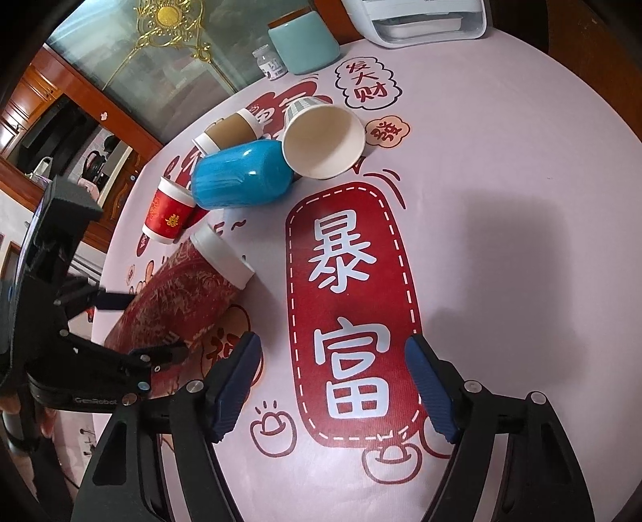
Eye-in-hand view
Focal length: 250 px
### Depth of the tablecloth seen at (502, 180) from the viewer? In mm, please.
That's 162 mm.

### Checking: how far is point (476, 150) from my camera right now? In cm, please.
The depth is 18.0 cm.

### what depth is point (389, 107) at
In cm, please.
It's 23.9 cm away.

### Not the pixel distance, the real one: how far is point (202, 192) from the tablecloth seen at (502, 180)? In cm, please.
~29.0 cm

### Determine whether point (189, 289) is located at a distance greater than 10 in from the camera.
no

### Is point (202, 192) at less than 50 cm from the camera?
yes

